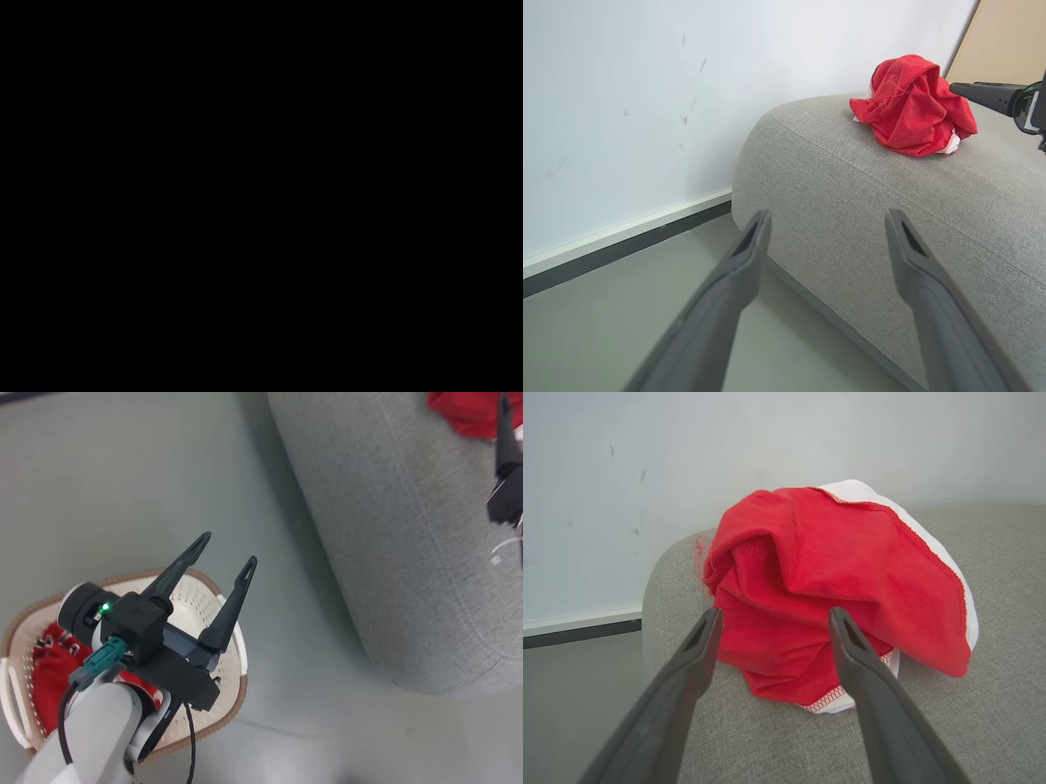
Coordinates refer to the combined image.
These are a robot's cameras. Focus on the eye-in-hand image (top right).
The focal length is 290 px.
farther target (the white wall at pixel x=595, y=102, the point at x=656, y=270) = the point at x=656, y=270
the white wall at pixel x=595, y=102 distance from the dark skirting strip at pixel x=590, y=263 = 0.28 m
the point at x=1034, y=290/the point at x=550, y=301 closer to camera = the point at x=1034, y=290
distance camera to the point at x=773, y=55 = 0.59 m
